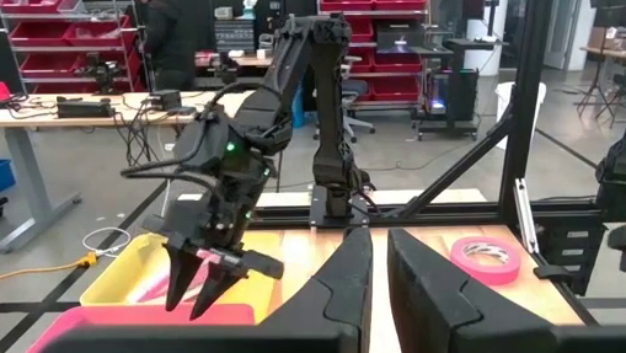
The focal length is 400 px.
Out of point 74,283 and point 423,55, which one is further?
point 423,55

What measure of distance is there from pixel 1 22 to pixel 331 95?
15.135 feet

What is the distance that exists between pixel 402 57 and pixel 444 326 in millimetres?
4147

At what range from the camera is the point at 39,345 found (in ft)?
1.63

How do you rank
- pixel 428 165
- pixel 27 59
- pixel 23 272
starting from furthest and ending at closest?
1. pixel 27 59
2. pixel 428 165
3. pixel 23 272

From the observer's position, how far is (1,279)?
7.295 feet

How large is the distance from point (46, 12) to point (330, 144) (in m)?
4.25

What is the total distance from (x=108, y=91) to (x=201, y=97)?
2.703 feet

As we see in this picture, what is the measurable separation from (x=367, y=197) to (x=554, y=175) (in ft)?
9.07

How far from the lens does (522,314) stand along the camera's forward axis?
0.06 metres

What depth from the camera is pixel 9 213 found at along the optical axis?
2919 mm

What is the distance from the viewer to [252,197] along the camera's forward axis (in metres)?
0.50

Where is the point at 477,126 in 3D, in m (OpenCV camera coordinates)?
(1.613, -0.492, 3.772)

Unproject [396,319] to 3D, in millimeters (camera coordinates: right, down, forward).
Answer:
(19, 33, 90)

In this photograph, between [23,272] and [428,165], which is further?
[428,165]

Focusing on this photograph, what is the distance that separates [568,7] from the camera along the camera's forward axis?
4.79m

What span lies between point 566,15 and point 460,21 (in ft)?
7.34

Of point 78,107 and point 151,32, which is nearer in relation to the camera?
point 78,107

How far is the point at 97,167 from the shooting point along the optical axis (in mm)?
3639

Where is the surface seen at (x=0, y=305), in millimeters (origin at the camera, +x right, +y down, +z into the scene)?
(-1497, 623, 2022)

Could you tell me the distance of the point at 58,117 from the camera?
2.15 m

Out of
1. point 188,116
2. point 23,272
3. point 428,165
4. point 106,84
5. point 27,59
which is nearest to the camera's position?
point 188,116

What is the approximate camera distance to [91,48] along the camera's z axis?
3.81m
